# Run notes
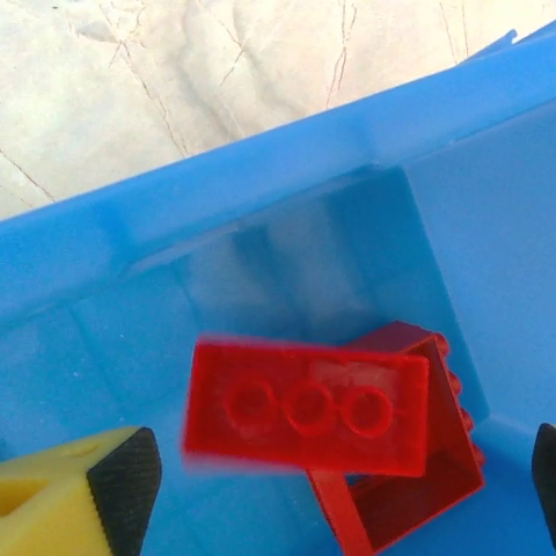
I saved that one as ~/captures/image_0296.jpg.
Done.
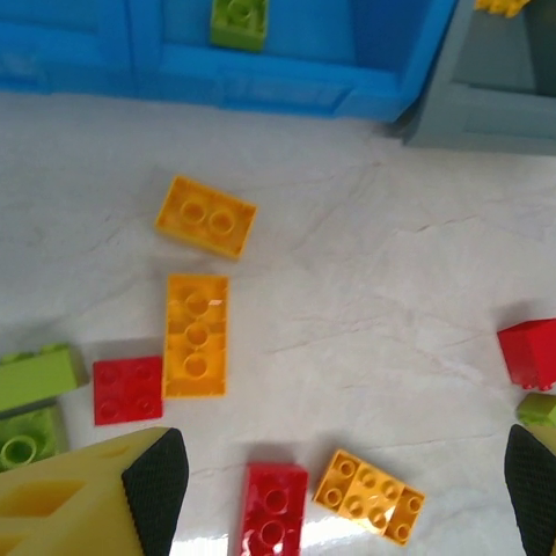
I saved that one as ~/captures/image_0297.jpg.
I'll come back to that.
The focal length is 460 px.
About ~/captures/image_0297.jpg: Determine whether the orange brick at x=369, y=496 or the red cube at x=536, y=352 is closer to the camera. orange brick
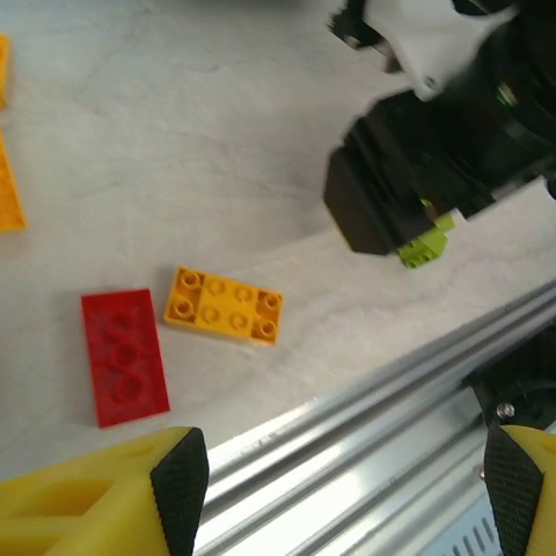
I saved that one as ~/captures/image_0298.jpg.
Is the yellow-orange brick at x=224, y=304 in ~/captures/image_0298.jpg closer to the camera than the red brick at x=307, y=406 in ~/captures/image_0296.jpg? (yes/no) No
